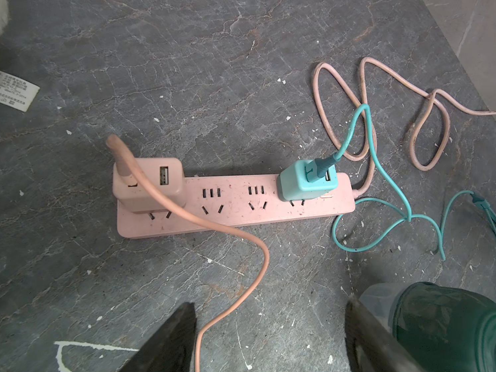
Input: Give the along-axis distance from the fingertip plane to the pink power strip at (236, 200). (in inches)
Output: 4.6 inches
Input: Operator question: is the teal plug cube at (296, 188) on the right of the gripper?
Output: yes
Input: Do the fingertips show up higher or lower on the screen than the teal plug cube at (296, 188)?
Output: lower
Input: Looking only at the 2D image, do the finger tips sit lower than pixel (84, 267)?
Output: yes
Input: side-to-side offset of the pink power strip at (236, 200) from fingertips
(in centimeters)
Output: 3.1 centimeters left
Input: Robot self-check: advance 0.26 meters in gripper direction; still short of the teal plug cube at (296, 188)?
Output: no
